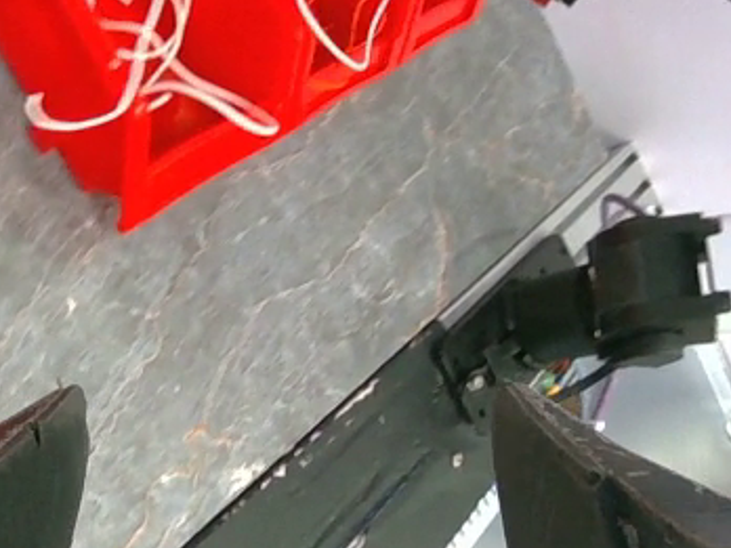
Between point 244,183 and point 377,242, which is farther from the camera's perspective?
point 377,242

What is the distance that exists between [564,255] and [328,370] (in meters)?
0.276

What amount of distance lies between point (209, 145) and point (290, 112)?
61 millimetres

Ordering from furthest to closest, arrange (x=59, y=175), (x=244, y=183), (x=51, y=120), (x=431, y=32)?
(x=431, y=32), (x=244, y=183), (x=59, y=175), (x=51, y=120)

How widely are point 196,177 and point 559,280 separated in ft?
0.920

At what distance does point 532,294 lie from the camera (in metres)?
0.577

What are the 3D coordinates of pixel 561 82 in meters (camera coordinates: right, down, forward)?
(0.174, -0.171, 0.759)

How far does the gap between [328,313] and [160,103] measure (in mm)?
153

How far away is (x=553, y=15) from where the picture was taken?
0.789m

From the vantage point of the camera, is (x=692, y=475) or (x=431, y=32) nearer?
(x=431, y=32)

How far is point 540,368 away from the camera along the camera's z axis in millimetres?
596

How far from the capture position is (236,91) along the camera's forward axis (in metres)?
0.432

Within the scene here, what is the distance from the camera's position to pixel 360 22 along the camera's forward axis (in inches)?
19.68

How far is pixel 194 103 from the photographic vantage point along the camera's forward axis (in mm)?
440

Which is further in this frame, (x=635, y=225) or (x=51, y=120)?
(x=635, y=225)

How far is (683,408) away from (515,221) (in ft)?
0.880

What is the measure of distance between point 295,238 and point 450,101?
0.690ft

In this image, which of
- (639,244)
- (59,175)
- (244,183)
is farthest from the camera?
(639,244)

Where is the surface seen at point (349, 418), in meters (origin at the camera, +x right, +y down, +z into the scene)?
(-0.010, 0.083, 0.473)

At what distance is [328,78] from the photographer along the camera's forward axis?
45.5cm

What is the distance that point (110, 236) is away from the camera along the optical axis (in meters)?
0.388

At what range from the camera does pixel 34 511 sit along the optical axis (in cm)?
11.2

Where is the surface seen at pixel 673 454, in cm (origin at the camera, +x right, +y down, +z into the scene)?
(26.8, 15.9, 73.7)
